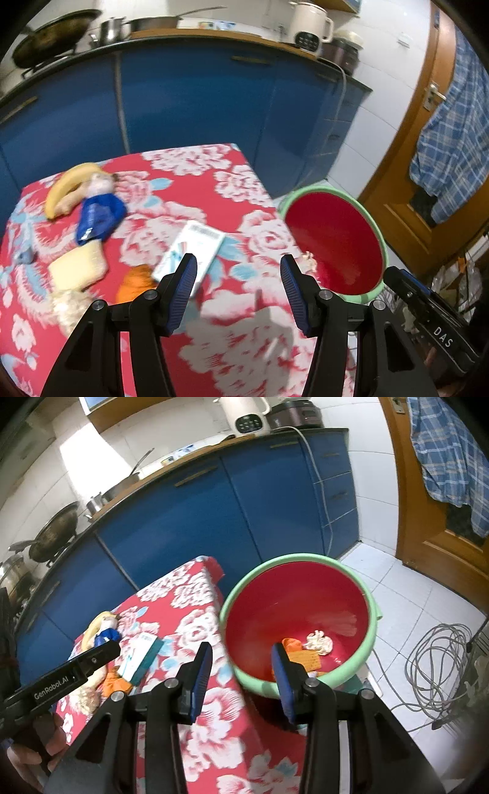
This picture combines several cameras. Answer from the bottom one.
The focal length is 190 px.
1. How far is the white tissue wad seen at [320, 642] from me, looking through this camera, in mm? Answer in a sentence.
Measured from the camera, the white tissue wad seen at [320, 642] is 428 mm away.
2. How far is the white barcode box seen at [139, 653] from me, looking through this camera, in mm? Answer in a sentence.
Measured from the camera, the white barcode box seen at [139, 653] is 260 mm away.
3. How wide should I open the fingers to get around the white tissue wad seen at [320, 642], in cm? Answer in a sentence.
The width of the white tissue wad seen at [320, 642] is 5.1 cm.
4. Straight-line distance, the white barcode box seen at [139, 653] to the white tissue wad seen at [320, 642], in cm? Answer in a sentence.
The real-world distance between the white barcode box seen at [139, 653] and the white tissue wad seen at [320, 642] is approximately 39.3 cm.
